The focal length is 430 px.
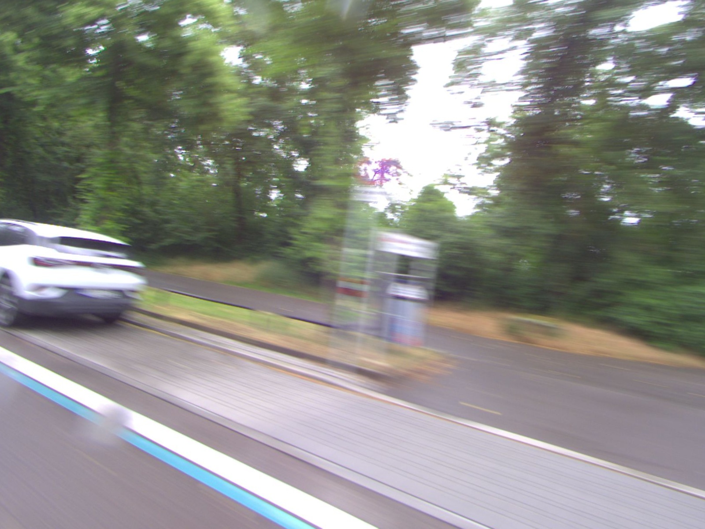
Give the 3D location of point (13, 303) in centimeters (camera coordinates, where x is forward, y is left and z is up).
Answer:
(658, 499, -55)

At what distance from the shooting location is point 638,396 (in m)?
6.51

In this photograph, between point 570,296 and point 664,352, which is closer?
point 664,352

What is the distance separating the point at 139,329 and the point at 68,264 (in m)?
1.73

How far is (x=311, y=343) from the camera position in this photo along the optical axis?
23.9ft

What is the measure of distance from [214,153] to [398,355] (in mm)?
14266

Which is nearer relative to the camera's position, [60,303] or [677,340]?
[60,303]

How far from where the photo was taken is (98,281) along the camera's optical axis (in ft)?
23.2

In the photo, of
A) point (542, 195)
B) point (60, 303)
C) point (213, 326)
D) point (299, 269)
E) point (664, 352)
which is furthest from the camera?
point (299, 269)

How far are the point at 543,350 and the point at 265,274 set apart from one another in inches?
396

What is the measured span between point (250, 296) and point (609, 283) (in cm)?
1027

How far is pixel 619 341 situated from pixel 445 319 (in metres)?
4.35

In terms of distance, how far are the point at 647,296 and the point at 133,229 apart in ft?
72.2

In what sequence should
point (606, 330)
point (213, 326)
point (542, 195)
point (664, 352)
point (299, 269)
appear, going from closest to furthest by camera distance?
1. point (213, 326)
2. point (664, 352)
3. point (606, 330)
4. point (542, 195)
5. point (299, 269)

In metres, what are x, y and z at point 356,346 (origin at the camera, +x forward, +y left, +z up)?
(7.26, -0.07, -1.32)

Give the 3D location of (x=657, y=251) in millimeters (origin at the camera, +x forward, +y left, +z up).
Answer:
(11654, -8385, 339)

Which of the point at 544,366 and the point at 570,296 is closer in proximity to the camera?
the point at 544,366

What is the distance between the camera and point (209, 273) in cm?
1732

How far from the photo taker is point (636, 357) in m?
9.68

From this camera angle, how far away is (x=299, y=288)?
600 inches

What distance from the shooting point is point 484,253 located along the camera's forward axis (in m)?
12.7

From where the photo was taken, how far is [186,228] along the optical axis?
63.6ft

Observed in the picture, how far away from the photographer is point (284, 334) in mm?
7730
